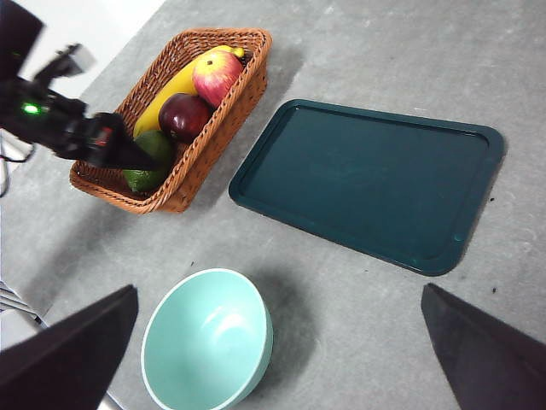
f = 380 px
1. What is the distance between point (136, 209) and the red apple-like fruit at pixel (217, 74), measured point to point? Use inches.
From point (136, 209) to the red apple-like fruit at pixel (217, 74) it is 7.7 in.
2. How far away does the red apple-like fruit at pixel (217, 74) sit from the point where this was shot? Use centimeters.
The red apple-like fruit at pixel (217, 74) sits 48.7 cm from the camera.
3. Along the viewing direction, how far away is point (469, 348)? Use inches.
The camera is separated from point (469, 348) by 3.8 in.
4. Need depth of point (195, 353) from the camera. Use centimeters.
Point (195, 353) is at a depth of 36.9 cm.
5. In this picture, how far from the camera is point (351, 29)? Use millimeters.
Looking through the camera, point (351, 29) is about 544 mm away.
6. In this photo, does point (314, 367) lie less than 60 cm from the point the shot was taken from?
Yes
